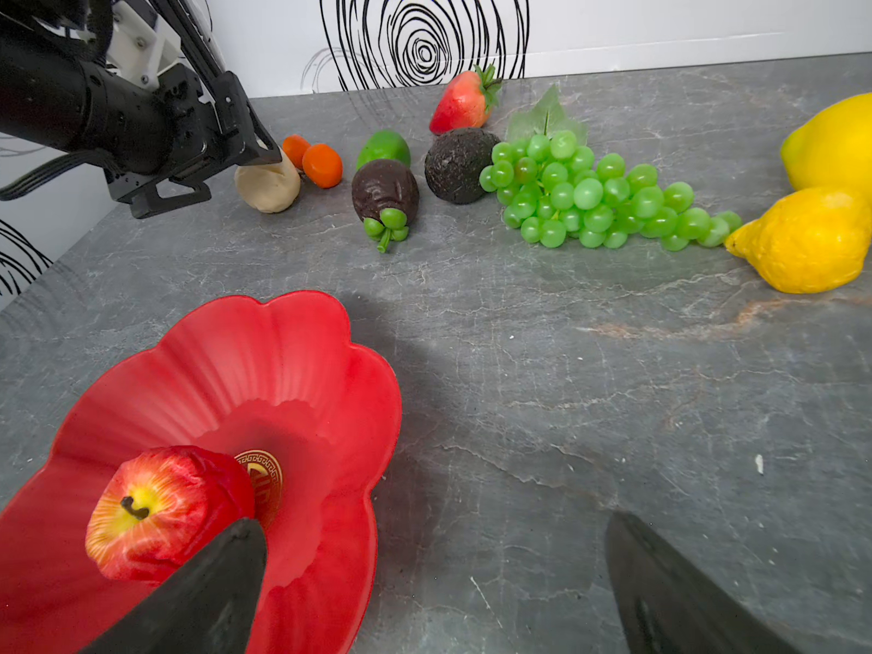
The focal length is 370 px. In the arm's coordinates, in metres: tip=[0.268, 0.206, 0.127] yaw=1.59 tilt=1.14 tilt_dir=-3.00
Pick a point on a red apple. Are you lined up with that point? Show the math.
Red apple: at (174, 496)
Going straight down, the gripper lands at: (490, 579)
Gap right in the image ≈ -0.146 m
Gap up in the image ≈ 0.032 m
Image right, in the arm's axes = (cos(yaw), sin(yaw)) = (cos(1.59), sin(1.59)) = (-0.019, 1.000)
Image up, in the arm's axes = (-sin(yaw), cos(yaw)) = (-1.000, -0.019)
Move = gap right · image right + gap up · image up = -0.146 · (-0.019, 1.000) + 0.032 · (-1.000, -0.019) = (-0.029, -0.147) m
New position = tip + move = (0.268, 0.206) + (-0.029, -0.147) = (0.239, 0.059) m
Length of the move = √((-0.029)² + (-0.147)²) = 0.150 m
Lined up (within 0.02 m)? 0.150 ≥ 0.02, so no
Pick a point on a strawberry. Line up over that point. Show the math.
Strawberry: at (468, 101)
Going straight down, the gripper lands at: (490, 579)
Gap right in the image ≈ 0.023 m, after correcting for the viewing angle (in raw pixels, the point is left of the landing spot)
Gap up in the image ≈ 0.384 m
Image right, in the arm's axes = (cos(yaw), sin(yaw)) = (cos(1.59), sin(1.59)) = (-0.019, 1.000)
Image up, in the arm's axes = (-sin(yaw), cos(yaw)) = (-1.000, -0.019)
Move = gap right · image right + gap up · image up = 0.023 · (-0.019, 1.000) + 0.384 · (-1.000, -0.019) = (-0.384, 0.016) m
New position = tip + move = (0.268, 0.206) + (-0.384, 0.016) = (-0.116, 0.222) m
Length of the move = √((-0.384)² + 0.016²) = 0.384 m
Lined up before the move (within 0.02 m)? 0.384 ≥ 0.02, so no
